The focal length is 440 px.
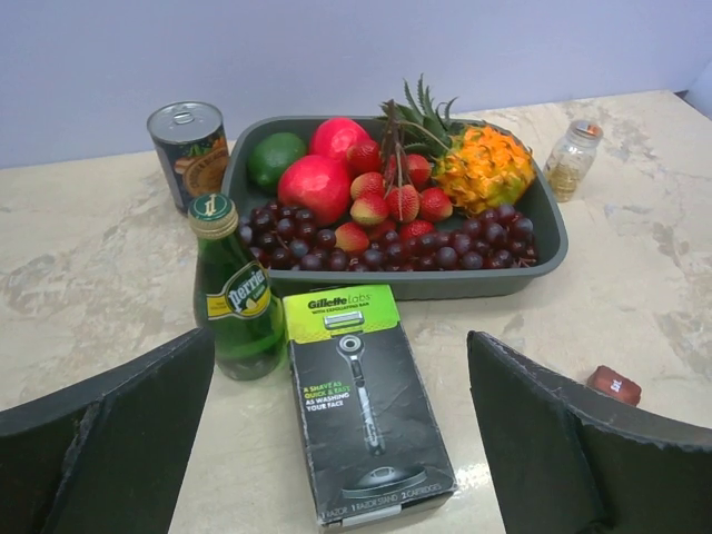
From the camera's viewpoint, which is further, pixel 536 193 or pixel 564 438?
pixel 536 193

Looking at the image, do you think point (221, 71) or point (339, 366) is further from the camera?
point (221, 71)

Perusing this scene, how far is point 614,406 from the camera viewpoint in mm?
85

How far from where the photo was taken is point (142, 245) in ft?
1.55

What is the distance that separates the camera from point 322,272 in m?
0.39

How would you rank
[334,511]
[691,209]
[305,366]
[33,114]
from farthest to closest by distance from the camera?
[691,209], [33,114], [305,366], [334,511]

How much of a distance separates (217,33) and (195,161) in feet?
0.54

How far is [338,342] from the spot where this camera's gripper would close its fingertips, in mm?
213

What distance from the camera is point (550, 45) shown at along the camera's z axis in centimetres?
64.0

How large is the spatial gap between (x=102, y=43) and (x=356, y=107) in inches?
12.38

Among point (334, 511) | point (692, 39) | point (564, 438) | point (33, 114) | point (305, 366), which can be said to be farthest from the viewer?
point (692, 39)

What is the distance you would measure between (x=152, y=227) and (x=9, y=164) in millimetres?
219

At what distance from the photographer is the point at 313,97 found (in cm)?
58.7

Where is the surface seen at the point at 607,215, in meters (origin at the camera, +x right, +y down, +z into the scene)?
(0.317, -0.072, 0.558)

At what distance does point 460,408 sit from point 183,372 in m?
0.31

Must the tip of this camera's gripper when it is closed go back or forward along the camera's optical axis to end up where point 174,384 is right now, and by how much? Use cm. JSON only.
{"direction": "back", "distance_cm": 3.2}

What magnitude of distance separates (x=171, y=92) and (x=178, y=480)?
0.52 meters

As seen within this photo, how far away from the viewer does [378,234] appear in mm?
467

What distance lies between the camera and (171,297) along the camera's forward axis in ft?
1.43

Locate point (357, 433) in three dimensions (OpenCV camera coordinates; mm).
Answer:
(-4, 118, 314)

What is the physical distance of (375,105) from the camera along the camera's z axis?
2.061 ft

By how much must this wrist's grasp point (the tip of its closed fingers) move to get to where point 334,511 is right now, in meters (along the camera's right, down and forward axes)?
(-0.011, 0.132, 0.131)

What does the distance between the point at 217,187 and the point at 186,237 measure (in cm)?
6.6

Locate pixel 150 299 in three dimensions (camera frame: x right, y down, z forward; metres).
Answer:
(-0.212, 0.029, 0.431)

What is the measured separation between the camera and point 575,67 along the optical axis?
2.252 feet

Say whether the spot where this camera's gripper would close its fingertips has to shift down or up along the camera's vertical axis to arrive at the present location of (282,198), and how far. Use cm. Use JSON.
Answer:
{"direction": "up", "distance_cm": 10.2}

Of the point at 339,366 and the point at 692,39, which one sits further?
the point at 692,39
